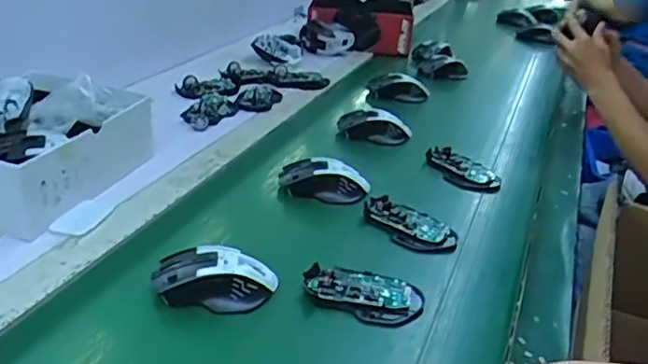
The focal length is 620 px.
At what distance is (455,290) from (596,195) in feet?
2.352

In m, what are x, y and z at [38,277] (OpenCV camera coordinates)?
(-0.274, 0.092, 0.600)

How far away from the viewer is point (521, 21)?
5.051ft

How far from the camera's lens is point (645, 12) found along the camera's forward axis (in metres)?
1.261

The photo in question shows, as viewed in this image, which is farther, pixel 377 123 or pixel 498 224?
pixel 377 123

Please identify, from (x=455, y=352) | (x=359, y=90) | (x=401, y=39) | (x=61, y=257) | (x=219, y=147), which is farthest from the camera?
(x=401, y=39)

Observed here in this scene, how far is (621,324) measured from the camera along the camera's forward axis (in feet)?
2.466

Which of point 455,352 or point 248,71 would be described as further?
point 248,71

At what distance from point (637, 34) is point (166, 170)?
3.625 feet

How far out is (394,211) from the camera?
0.733 m

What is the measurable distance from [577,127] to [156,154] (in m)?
0.676

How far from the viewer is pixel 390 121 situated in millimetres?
950

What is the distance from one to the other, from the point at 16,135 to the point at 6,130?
21mm

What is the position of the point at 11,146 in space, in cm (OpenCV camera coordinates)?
(-35.3, -4.1, 70.6)

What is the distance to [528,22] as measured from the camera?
59.05 inches

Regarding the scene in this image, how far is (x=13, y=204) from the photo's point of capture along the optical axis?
0.655 m

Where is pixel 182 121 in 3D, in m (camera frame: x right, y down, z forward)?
(-0.220, -0.094, 0.971)

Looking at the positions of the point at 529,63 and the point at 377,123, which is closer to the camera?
the point at 377,123

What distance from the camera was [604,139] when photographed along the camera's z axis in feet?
6.213

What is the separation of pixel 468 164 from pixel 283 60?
21.94 inches

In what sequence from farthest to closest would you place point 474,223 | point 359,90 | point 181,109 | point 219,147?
point 359,90 → point 181,109 → point 219,147 → point 474,223

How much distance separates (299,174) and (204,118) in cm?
26.5

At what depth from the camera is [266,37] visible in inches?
52.54
